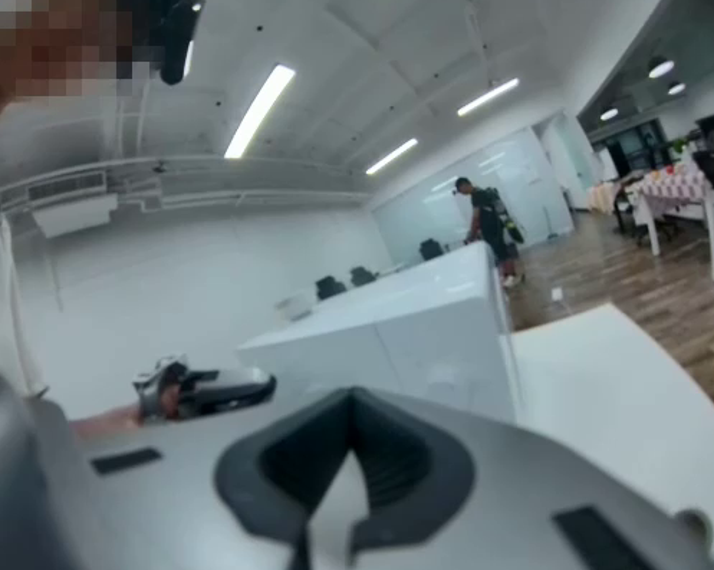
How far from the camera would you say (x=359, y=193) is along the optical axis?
5.157 m

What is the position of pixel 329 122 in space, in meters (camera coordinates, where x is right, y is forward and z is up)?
(-0.507, 3.538, 3.121)

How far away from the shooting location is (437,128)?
13.940 feet

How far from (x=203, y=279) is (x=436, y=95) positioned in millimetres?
5295

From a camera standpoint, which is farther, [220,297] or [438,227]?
[438,227]

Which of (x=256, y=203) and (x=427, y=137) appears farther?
(x=427, y=137)

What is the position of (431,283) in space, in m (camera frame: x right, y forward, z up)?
(0.083, 0.233, 0.002)

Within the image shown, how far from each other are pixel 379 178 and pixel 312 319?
5896 mm

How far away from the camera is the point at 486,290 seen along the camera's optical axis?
13.9 cm

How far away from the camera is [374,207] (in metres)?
5.756

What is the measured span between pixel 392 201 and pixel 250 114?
14.189ft

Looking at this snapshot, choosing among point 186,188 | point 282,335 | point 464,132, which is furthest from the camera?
point 464,132

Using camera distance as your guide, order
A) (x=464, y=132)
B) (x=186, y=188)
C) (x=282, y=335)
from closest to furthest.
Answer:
(x=282, y=335)
(x=186, y=188)
(x=464, y=132)

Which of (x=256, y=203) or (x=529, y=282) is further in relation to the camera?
(x=256, y=203)

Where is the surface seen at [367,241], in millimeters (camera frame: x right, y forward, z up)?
(263, 5501, 1117)

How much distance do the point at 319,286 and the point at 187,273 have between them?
2.011m

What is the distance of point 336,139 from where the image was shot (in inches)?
165.31

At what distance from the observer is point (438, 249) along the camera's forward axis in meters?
4.878

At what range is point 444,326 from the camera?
15.2 centimetres

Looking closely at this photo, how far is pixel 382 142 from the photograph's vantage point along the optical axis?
185.23 inches

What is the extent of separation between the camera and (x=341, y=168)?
4.185m

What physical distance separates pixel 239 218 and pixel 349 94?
2860 mm

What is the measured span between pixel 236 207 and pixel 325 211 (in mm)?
2053
